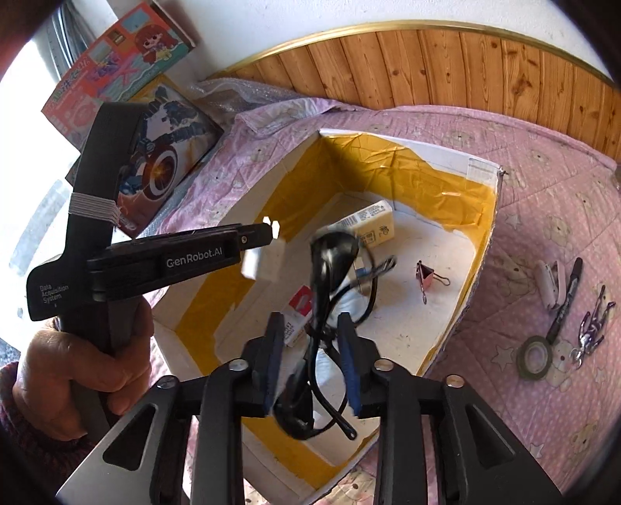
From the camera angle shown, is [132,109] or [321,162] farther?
[321,162]

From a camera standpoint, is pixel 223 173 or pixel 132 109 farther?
pixel 223 173

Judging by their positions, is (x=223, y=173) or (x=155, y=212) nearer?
(x=223, y=173)

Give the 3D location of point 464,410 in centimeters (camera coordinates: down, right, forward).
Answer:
(4.8, 4.9, 5.2)

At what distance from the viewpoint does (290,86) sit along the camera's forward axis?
557 millimetres

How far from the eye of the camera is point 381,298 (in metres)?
0.255

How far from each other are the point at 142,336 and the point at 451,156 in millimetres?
282

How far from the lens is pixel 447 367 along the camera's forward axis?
0.620 feet

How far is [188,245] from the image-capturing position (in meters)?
0.099

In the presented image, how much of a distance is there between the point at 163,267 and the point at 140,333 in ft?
0.178

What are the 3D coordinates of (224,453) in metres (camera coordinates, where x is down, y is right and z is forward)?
(0.049, -0.021, 0.042)

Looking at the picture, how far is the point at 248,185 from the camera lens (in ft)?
1.615

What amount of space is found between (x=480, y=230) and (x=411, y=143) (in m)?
0.121

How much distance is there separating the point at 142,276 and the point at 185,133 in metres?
0.704

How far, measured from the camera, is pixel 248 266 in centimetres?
18.5

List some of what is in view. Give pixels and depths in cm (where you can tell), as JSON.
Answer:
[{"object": "small red-and-white carton", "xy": [298, 310], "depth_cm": 26.8}, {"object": "tangled black cable", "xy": [330, 271]}, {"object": "box", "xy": [447, 155], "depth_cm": 18.6}, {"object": "white stapler", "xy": [548, 285]}, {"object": "tape roll", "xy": [536, 356]}, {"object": "black marker", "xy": [569, 295]}]

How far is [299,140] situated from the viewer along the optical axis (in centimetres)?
51.7

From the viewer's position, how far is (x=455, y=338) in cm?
20.1
